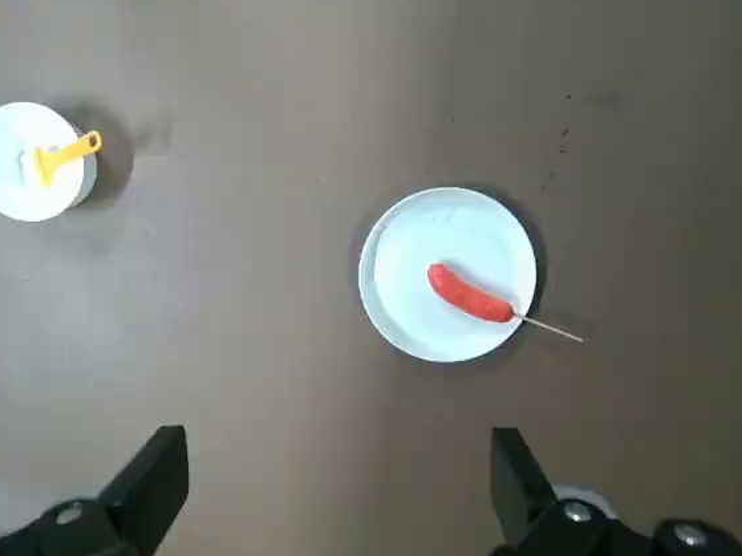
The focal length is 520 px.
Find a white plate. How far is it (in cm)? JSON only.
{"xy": [458, 228], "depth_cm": 54.1}
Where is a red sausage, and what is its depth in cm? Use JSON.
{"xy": [473, 301], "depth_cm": 52.4}
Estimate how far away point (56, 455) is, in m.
0.590
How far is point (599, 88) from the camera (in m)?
0.524
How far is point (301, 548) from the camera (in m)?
0.591
